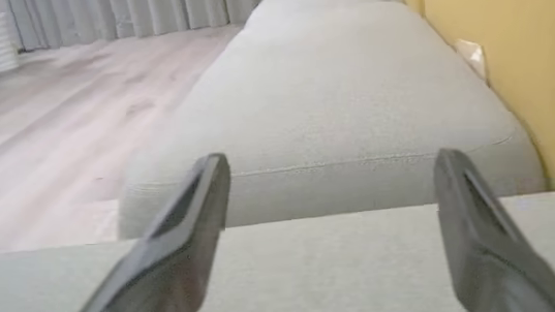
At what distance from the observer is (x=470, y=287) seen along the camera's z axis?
0.268 ft

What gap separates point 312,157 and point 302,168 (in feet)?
0.066

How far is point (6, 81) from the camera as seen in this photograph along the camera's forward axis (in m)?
3.162

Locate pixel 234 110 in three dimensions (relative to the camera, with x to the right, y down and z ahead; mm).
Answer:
(-65, -70, 782)

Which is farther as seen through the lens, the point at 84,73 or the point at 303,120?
the point at 84,73

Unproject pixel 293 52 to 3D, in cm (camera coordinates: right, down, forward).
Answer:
(3.2, -21.3, 103.5)

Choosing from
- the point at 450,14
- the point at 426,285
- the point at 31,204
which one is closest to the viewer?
the point at 426,285

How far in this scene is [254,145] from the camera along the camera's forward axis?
0.681m

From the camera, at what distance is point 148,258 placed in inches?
3.35

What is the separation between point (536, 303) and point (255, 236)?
15.10 inches

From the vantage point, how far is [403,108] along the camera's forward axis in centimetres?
68.9

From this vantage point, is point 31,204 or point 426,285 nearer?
point 426,285

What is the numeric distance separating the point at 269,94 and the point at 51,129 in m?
1.561

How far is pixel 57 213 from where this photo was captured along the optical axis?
1402 mm

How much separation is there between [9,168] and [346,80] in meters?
1.399

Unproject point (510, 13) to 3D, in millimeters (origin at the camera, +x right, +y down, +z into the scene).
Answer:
(345, -211, 719)

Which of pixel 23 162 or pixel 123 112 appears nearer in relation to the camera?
pixel 23 162

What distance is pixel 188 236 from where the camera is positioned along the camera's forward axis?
0.089m

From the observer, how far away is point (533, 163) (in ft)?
2.046

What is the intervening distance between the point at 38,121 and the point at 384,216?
2115 mm

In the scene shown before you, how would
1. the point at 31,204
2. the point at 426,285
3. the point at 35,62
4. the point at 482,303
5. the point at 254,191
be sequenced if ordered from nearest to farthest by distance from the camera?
the point at 482,303 → the point at 426,285 → the point at 254,191 → the point at 31,204 → the point at 35,62

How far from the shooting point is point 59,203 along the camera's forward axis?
4.791 feet

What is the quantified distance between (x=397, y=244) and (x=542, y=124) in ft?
1.201
